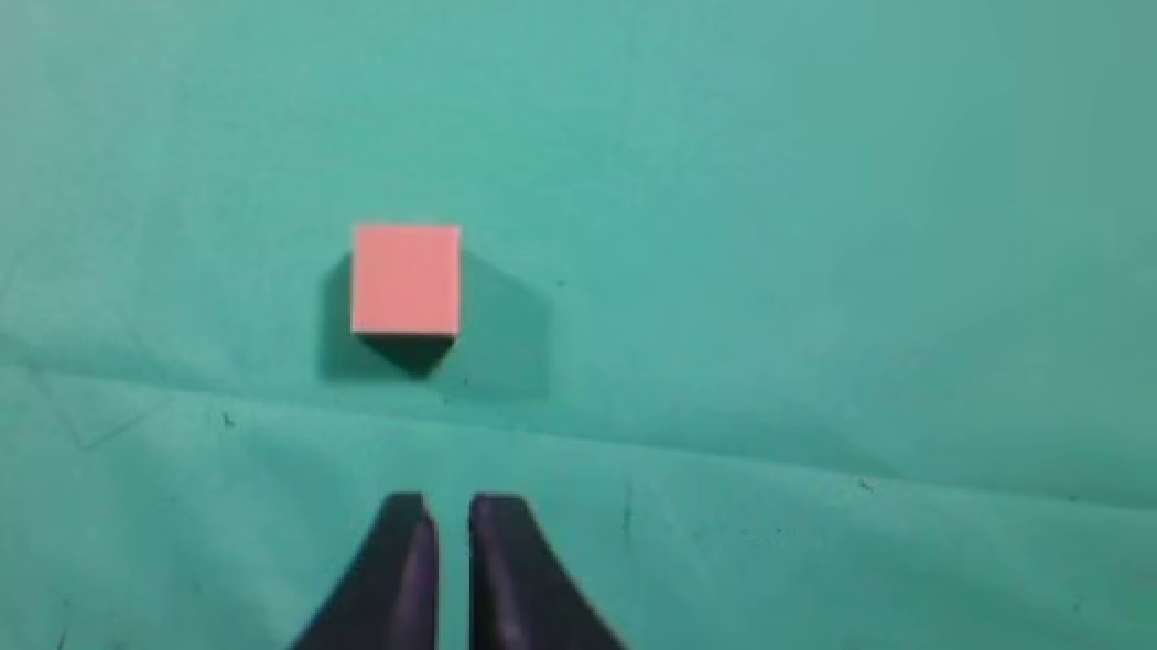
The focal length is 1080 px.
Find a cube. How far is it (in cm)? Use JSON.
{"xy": [404, 278], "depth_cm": 30.5}
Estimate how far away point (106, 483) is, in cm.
32.5
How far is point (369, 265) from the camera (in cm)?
30.5
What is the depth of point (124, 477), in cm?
32.6
